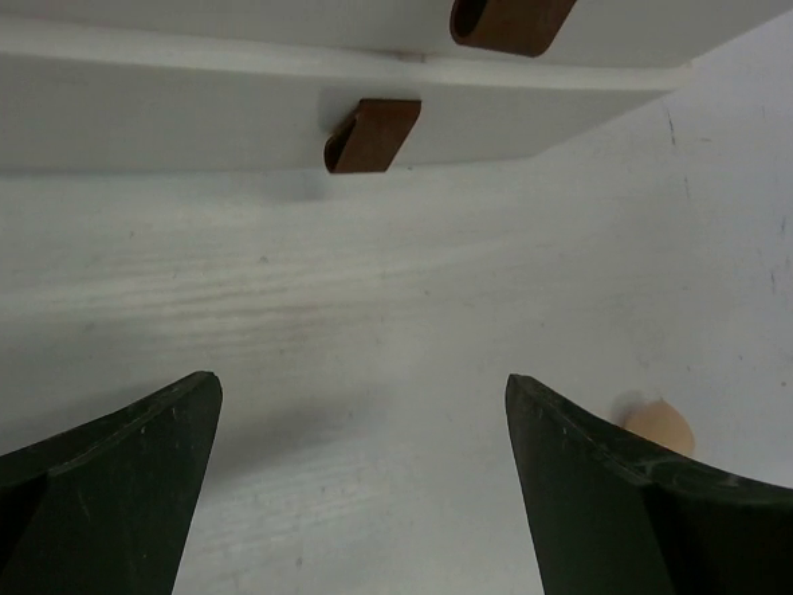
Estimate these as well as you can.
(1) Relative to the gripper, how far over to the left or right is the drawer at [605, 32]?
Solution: 7.1cm to the right
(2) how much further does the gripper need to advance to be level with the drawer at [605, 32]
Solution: 8.3cm
